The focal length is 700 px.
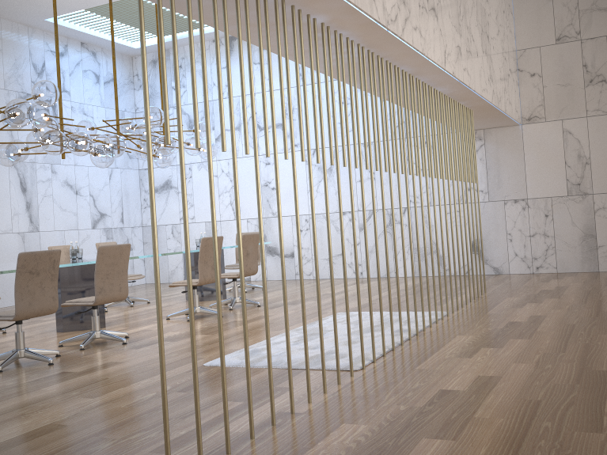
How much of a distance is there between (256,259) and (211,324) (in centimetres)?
194

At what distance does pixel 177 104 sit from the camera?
315 cm

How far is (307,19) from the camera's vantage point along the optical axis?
4.59 meters

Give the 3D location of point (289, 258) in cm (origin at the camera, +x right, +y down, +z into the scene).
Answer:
(-28, 60, 1376)

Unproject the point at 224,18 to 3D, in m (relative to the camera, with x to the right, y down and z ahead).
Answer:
(-0.41, -1.08, 3.59)

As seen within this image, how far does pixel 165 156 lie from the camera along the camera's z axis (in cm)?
934

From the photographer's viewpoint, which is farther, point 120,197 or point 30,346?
point 120,197

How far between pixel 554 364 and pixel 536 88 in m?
7.87

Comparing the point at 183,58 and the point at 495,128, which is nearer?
the point at 495,128

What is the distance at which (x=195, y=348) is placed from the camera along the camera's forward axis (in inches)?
124

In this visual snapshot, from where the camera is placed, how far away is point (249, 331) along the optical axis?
727 cm

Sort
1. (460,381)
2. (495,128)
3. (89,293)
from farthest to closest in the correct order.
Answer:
(495,128), (89,293), (460,381)

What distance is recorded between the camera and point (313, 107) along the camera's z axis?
459 cm

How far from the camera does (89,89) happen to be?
45.6ft

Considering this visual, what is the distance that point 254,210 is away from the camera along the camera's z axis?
14055mm

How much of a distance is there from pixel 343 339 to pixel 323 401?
6.78 ft

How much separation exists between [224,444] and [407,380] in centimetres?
160

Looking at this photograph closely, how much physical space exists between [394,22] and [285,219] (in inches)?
336

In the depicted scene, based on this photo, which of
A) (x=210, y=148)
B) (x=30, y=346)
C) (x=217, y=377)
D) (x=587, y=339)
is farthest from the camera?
(x=30, y=346)

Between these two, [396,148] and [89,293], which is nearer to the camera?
[396,148]

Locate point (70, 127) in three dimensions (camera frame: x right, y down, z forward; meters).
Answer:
(-3.03, -1.29, 8.95)

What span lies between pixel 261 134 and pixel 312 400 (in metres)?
10.1

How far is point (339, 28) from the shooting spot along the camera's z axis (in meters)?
5.17
